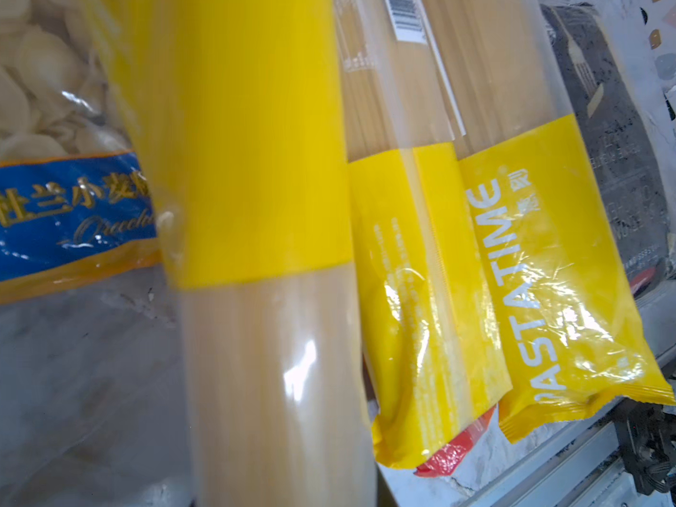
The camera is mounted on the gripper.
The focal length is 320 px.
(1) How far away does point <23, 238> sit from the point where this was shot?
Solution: Around 9.0 cm
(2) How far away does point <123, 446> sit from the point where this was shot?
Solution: Around 11.9 cm
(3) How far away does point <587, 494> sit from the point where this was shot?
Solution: Around 28.0 cm
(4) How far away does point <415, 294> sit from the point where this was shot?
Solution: Around 14.0 cm
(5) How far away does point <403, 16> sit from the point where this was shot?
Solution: Around 15.6 cm
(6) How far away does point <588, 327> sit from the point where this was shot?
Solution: Around 18.3 cm
